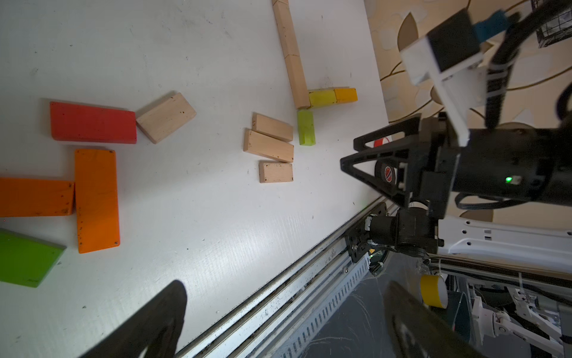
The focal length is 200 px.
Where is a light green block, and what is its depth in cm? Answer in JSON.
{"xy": [307, 134], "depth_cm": 37.3}
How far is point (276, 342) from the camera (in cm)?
29.9
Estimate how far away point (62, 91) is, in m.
0.186
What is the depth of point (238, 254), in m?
0.279
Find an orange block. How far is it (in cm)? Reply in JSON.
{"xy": [96, 168], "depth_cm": 18.6}
